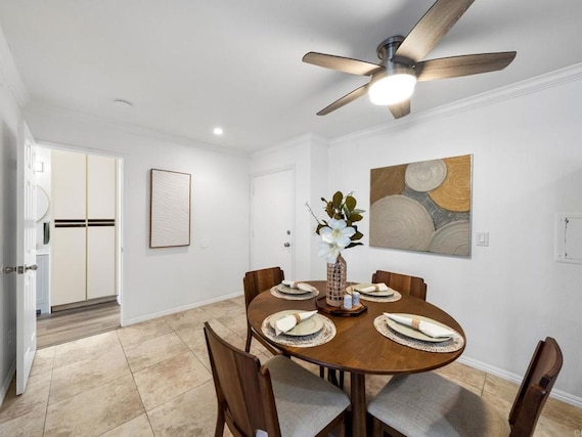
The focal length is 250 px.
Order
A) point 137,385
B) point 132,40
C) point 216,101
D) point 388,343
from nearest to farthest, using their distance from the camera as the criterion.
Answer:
point 388,343 → point 132,40 → point 137,385 → point 216,101

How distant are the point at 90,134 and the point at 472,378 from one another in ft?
14.1

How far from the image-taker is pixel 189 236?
131 inches

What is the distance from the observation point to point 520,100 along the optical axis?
205cm

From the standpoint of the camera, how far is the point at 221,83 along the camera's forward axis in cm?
193

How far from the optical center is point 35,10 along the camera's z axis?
1214 mm

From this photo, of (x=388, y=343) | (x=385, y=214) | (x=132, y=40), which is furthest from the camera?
(x=385, y=214)

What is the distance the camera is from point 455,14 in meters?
1.01

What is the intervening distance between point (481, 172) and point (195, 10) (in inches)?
96.1

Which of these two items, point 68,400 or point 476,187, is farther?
point 476,187

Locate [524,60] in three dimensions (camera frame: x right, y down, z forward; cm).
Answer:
(156, -106, 175)

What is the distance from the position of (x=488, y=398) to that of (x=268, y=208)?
9.71 feet

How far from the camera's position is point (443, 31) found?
3.64 feet

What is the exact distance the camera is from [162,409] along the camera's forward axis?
5.29ft

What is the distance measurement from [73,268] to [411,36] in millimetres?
4413

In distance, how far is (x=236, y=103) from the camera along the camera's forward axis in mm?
2292

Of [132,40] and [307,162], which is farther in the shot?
[307,162]

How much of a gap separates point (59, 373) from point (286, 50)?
302 cm

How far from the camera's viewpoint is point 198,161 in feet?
11.2

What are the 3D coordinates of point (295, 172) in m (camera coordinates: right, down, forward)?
(0.04, -0.62, 3.32)

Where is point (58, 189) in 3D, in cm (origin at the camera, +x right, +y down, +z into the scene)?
(-316, -39, 316)

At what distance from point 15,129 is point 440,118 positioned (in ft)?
12.5

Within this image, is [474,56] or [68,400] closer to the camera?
[474,56]
